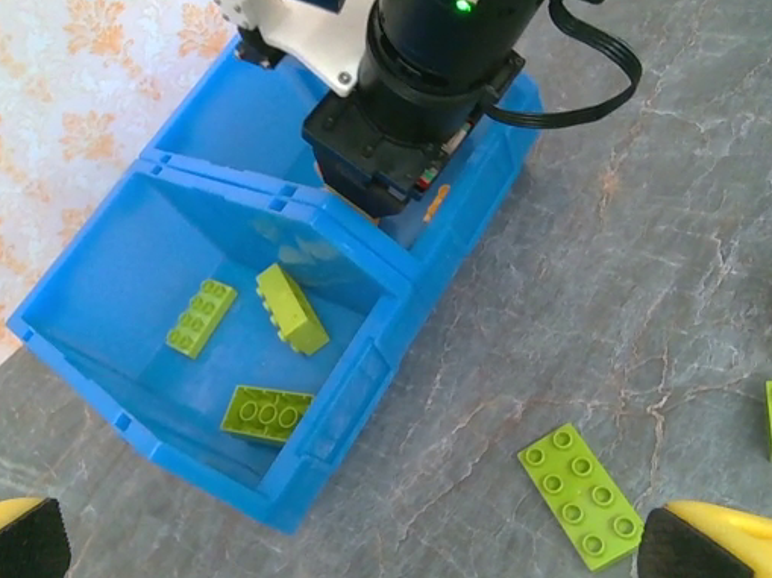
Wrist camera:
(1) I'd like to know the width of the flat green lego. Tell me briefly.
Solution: Something like 1.3 inches.
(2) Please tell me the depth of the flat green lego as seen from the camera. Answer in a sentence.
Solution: Its depth is about 11.1 inches.
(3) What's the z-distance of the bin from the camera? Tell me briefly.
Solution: 13.3 inches or so.
